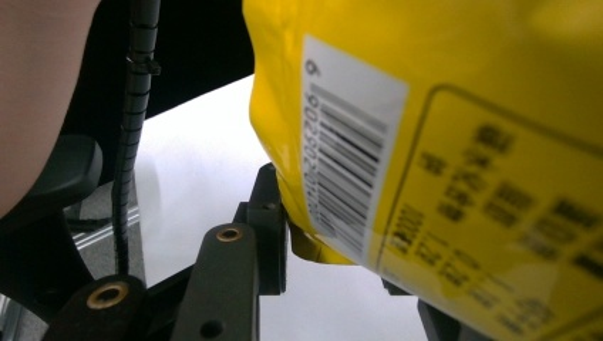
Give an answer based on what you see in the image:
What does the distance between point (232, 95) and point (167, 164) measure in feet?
0.405

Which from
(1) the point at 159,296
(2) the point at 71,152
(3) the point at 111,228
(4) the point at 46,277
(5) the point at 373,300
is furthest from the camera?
(3) the point at 111,228

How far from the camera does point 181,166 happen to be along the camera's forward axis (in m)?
0.323

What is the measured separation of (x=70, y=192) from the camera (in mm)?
238

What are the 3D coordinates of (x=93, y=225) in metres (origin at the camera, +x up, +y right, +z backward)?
(-0.212, -0.801, -1.183)

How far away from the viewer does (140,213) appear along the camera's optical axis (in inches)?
11.50

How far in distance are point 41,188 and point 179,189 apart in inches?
4.10

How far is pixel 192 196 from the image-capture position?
29.1 cm

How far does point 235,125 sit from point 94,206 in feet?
3.955

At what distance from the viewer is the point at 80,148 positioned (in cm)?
27.0

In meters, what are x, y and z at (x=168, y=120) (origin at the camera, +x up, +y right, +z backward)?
(0.064, -0.168, -0.391)

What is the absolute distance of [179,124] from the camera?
0.379 m

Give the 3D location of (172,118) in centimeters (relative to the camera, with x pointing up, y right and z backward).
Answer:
(6.5, -16.2, -39.0)

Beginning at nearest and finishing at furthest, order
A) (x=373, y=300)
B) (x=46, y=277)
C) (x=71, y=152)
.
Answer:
(x=373, y=300)
(x=71, y=152)
(x=46, y=277)

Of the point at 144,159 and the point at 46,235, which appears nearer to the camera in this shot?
the point at 46,235

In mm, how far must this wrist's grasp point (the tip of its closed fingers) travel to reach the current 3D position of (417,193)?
66

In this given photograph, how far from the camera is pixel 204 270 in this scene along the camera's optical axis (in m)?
0.065

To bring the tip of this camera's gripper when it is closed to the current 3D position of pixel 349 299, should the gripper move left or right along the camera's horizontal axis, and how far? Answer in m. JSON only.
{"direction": "right", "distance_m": 0.022}

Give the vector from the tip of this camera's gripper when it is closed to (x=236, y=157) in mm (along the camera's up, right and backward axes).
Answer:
(20, -74, -203)

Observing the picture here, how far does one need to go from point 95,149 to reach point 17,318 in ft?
3.863

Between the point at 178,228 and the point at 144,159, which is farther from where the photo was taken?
the point at 144,159

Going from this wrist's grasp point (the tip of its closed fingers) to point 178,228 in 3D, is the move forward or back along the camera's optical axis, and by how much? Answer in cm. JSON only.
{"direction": "forward", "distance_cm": 15.6}

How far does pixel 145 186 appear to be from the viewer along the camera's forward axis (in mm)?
315

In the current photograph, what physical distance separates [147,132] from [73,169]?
0.141m

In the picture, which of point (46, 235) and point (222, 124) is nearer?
point (46, 235)

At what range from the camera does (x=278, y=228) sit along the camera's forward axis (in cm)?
8.7

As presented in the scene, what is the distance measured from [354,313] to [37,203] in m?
0.240
